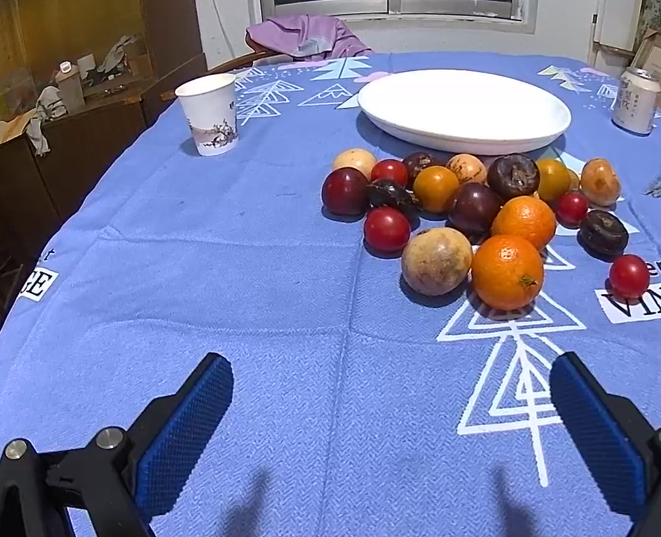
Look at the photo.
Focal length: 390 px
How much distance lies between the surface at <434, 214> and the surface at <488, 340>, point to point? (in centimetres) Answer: ~12.9 centimeters
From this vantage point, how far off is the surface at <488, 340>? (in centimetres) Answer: ~20.4 centimeters
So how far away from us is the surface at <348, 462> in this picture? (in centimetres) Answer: ~16.8 centimeters
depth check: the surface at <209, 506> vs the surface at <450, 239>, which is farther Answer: the surface at <450, 239>
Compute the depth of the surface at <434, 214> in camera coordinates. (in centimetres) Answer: ~30.0 centimeters
